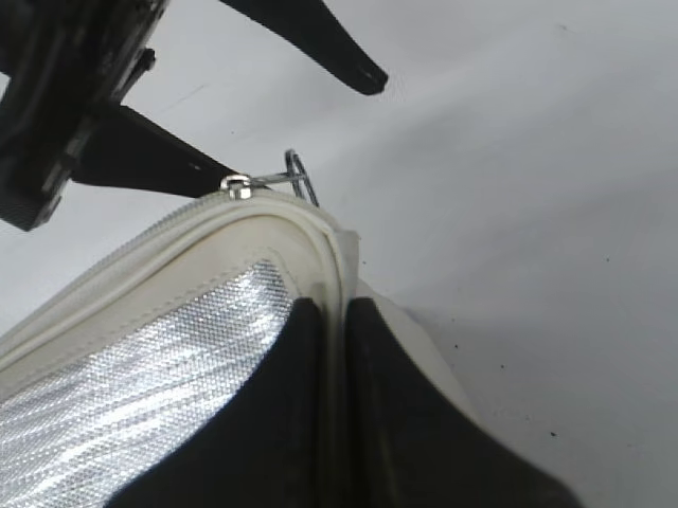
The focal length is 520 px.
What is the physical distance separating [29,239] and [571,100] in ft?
1.012

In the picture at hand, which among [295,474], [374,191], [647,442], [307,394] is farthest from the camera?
[374,191]

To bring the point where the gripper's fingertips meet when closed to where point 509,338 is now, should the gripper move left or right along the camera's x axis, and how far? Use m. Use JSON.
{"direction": "right", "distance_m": 0.065}

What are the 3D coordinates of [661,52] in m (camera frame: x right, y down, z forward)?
(0.134, -0.076, 0.218)

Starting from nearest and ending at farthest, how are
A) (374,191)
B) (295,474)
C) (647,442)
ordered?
(295,474) → (647,442) → (374,191)

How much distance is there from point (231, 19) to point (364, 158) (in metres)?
0.142

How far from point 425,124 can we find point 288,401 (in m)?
0.191

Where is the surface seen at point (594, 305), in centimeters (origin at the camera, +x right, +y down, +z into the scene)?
(9.3, 2.6, 19.3)

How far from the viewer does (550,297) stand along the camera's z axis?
19.9cm

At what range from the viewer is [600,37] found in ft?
0.757

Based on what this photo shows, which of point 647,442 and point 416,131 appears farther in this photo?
point 416,131

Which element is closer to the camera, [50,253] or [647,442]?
[647,442]

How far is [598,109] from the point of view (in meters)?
0.220

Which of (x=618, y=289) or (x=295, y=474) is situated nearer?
(x=295, y=474)

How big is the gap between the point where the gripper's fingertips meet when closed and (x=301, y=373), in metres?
0.035

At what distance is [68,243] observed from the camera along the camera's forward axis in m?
0.304

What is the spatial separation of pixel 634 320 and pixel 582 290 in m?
0.019

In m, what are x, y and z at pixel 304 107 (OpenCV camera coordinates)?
(-0.020, -0.068, 0.276)

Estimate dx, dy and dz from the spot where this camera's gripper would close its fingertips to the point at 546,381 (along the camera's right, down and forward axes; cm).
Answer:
(7.5, 2.8, 6.9)

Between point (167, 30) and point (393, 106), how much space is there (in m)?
0.176

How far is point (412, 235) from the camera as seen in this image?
229 millimetres

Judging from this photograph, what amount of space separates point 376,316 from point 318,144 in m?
0.171

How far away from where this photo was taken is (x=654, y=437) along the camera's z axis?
0.566ft

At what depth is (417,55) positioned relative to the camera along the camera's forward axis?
262mm

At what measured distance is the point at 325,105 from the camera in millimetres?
272

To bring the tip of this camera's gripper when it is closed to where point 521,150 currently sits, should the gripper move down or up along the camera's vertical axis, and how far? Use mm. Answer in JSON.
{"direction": "up", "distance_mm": 62}

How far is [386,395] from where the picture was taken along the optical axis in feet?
0.262
